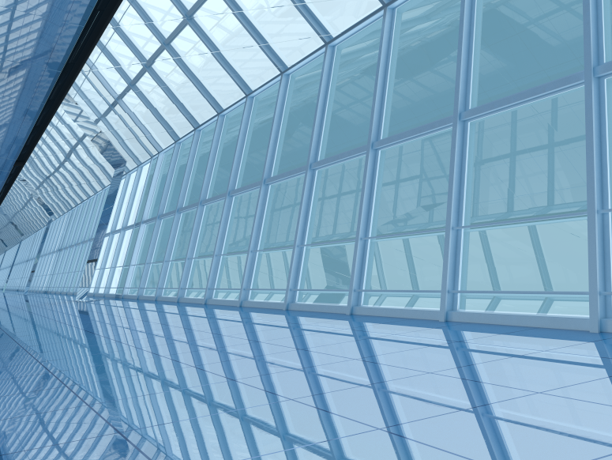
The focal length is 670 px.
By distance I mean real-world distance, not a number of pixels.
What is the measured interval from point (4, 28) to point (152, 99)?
17.2 feet

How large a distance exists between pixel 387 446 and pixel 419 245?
131ft

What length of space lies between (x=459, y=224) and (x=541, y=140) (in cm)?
4584

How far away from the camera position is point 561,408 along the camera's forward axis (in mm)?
3649

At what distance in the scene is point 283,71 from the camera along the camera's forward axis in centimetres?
1370

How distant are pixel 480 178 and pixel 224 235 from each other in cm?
3512

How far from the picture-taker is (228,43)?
394 inches

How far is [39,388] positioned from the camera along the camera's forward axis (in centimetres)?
569

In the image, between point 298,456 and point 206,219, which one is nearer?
point 298,456

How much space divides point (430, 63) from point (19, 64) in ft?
135

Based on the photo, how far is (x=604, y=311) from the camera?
6.07 m

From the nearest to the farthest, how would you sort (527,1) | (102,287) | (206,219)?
(102,287)
(206,219)
(527,1)

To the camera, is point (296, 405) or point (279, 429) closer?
point (279, 429)

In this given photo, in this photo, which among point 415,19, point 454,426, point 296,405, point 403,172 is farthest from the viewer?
point 415,19

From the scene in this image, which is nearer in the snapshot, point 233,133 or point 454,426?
point 454,426

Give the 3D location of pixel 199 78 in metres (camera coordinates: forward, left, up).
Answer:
(12.10, 1.97, 2.70)

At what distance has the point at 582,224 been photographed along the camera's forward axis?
168 feet

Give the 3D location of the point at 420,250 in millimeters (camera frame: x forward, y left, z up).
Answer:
(42685, -6880, -1094)

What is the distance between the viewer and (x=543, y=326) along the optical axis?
657 cm

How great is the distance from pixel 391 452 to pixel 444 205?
140 ft

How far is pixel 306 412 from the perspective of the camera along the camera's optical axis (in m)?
4.05

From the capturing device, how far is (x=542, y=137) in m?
50.6

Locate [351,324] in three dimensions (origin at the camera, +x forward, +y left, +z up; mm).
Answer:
(8321, -508, -1014)
